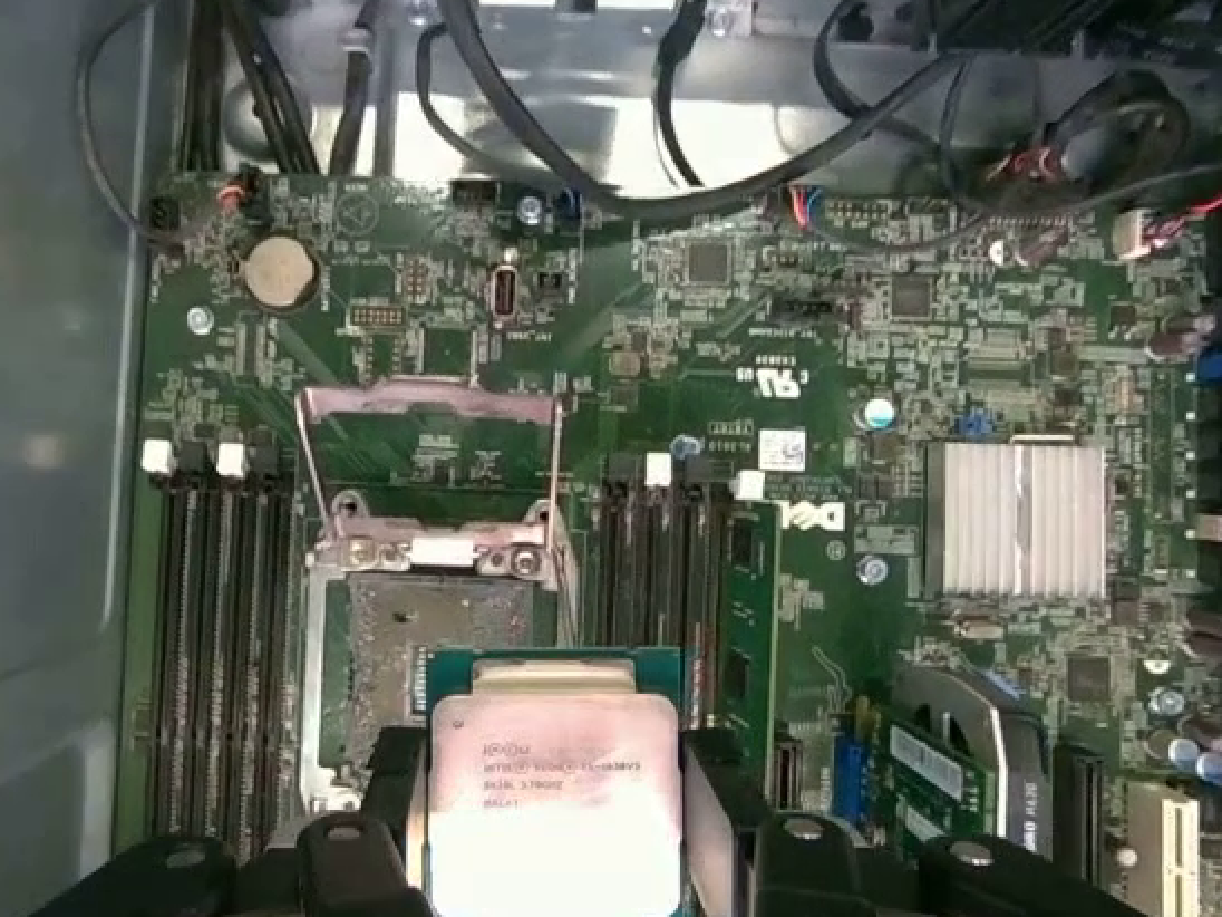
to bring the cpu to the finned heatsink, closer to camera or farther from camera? farther
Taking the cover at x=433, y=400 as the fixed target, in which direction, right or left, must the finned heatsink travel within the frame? left
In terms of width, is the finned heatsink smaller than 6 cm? yes
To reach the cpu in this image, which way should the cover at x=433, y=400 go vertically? down
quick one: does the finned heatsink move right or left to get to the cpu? left
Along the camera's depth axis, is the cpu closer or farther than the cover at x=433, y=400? closer
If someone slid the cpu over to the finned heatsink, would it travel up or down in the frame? up
